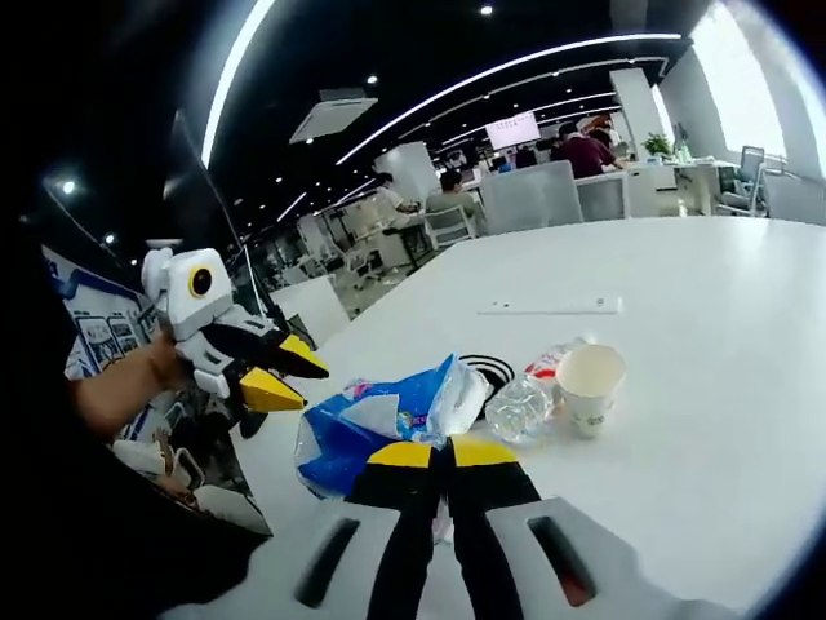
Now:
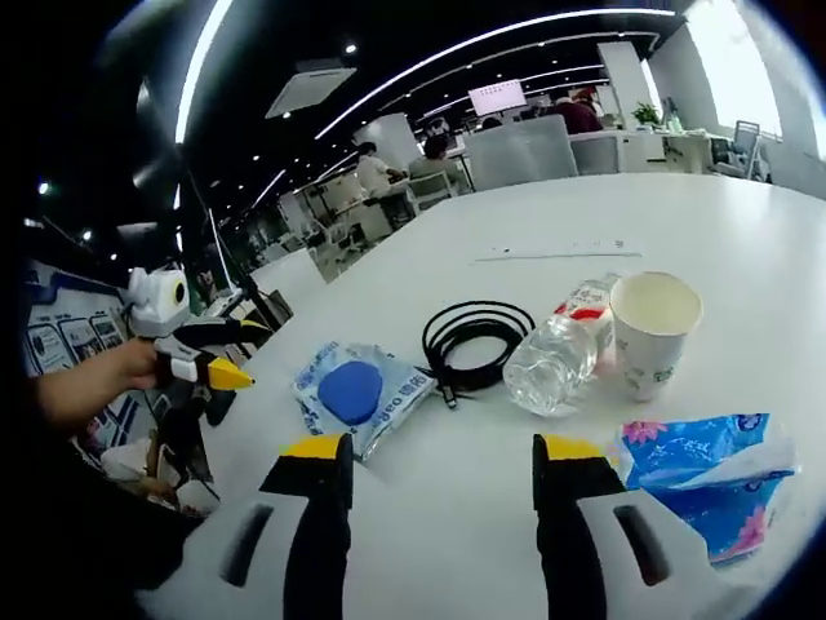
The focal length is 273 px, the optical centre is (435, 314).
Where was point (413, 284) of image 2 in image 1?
[426, 331]
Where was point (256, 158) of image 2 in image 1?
[278, 180]
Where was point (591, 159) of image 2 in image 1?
[598, 201]
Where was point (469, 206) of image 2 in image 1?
[479, 252]
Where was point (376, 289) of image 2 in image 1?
[394, 332]
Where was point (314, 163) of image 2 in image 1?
[334, 187]
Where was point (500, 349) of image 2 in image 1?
[488, 392]
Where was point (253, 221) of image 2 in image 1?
[272, 239]
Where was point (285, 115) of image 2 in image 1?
[308, 141]
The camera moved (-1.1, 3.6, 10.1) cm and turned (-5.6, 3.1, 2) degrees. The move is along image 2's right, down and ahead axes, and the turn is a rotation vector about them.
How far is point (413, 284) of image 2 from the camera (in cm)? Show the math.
Match in image 1: (426, 331)
Lens distortion: small
Without the rotation = (426, 331) rotated by (5.6, -3.1, -2) degrees = (411, 305)
Shift in y = 305 − 284 = 21 px
Pixels from centre = 305 − 314 = -9 px
Depth = (focal length × move down − pixels from centre × move ahead) ÷ shift = (273 × 3.6 − (-9) × 10.1) ÷ 21 = (982.8 − (-90.9)) ÷ 21 = 1073.7 ÷ 21 = 51.1 cm
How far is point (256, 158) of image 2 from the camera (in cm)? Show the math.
Match in image 1: (278, 180)
Lens distortion: too large to triangulate
Estimated depth ≈ 369.4 cm
